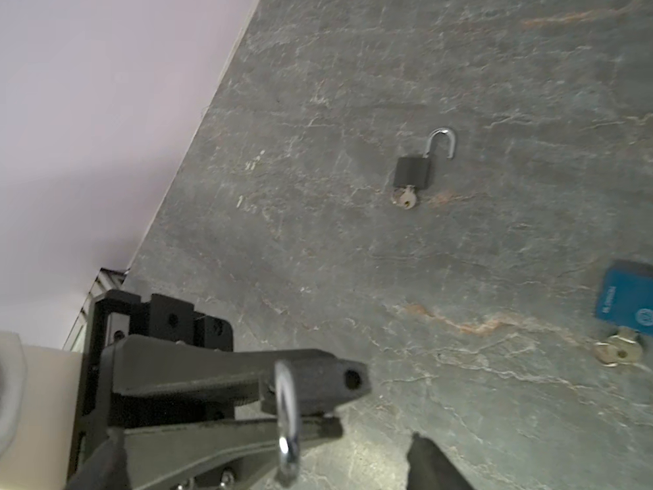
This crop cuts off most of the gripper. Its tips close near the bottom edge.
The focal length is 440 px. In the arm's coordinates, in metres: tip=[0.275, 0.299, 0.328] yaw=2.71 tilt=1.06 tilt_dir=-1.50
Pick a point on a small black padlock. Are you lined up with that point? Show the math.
Small black padlock: at (411, 168)
Going straight down, the gripper lands at: (547, 425)
Gap right in the picture ≈ -0.067 m
Gap up in the picture ≈ 0.216 m
Picture right, in the arm's axes = (cos(yaw), sin(yaw)) = (cos(2.71), sin(2.71)) = (-0.908, 0.418)
Picture up, in the arm's axes = (-sin(yaw), cos(yaw)) = (-0.418, -0.908)
Move = gap right × picture right + gap up × picture up = -0.067 × (-0.908, 0.418) + 0.216 × (-0.418, -0.908) = (-0.029, -0.224) m
Goal = tip + move = (0.275, 0.299) + (-0.029, -0.224) = (0.246, 0.075) m
Length of the move = √((-0.029)² + (-0.224)²) = 0.226 m
Lined up (within 0.02 m)? 0.226 ≥ 0.02, so no
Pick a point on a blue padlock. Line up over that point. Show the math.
Blue padlock: at (636, 301)
Going straight down, the gripper lands at: (547, 425)
Gap right in the picture ≈ 0.071 m
Gap up in the picture ≈ 0.071 m
Picture right, in the arm's axes = (cos(yaw), sin(yaw)) = (cos(2.71), sin(2.71)) = (-0.908, 0.418)
Picture up, in the arm's axes = (-sin(yaw), cos(yaw)) = (-0.418, -0.908)
Move = gap right × picture right + gap up × picture up = 0.071 × (-0.908, 0.418) + 0.071 × (-0.418, -0.908) = (-0.094, -0.035) m
Goal = tip + move = (0.275, 0.299) + (-0.094, -0.035) = (0.181, 0.264) m
Length of the move = √((-0.094)² + (-0.035)²) = 0.100 m
Already lined up (within 0.02 m)? 0.100 ≥ 0.02, so no
